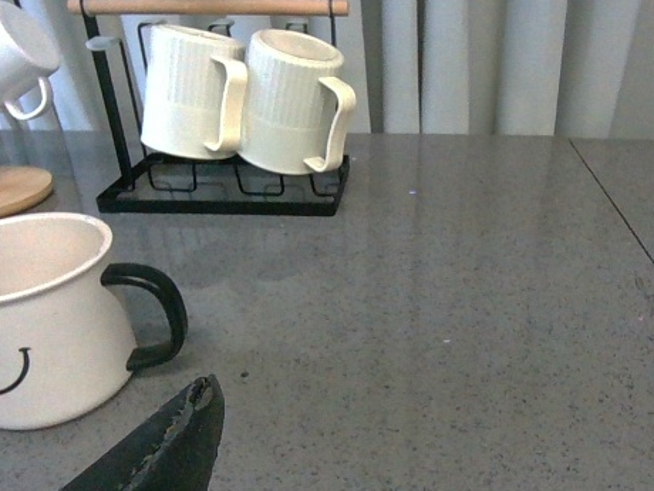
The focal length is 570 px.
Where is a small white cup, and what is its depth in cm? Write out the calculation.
Location: (196, 71)
Edges: (189, 158), (200, 31)
Apparent size = sqrt((200 - 189)^2 + (158 - 31)^2) = 127 px
Real size ≈ 10.4 cm
Depth = focal length * real size / apparent size = 570 * 10.4 / 127 = 46.7 cm
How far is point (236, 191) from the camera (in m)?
0.57
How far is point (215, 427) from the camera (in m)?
0.10
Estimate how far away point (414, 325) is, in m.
0.38
